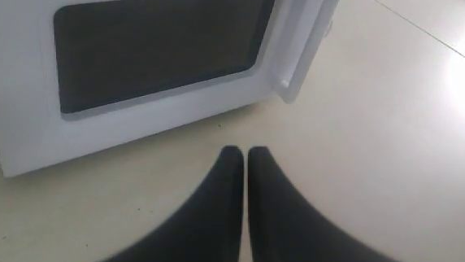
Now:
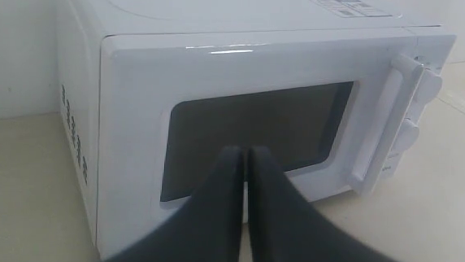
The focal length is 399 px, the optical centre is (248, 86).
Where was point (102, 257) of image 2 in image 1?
[5, 175]
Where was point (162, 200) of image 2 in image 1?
[63, 111]
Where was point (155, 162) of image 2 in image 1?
[44, 73]
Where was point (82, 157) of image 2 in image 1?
out of view
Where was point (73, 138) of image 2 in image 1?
out of view
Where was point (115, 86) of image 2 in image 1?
out of view
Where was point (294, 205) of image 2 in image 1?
on the gripper
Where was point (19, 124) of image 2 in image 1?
out of view
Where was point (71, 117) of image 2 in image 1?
out of view
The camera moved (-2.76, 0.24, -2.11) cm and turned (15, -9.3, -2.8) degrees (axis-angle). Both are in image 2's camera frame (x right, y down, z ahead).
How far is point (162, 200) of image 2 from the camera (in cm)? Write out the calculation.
Same point in image 1: (63, 111)
Lens distortion: small
Without the rotation = (63, 111) rotated by (-15, 9.3, 2.8) degrees = (127, 208)
Parallax in x = 127 − 162 = -35 px
Pixels from centre = 127 − 248 = -121 px
Depth = (focal length × move right − pixels from centre × move ahead) ÷ parallax = (399 × (-2.76) − (-121) × (-2.11)) ÷ (-35) = (-1101.24 − 255.31) ÷ (-35) = -1356.55 ÷ (-35) = 38.8 cm
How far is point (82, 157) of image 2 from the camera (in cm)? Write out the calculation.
Same point in image 1: out of view, so can't triangulate
Estimated depth ≈ 44.3 cm
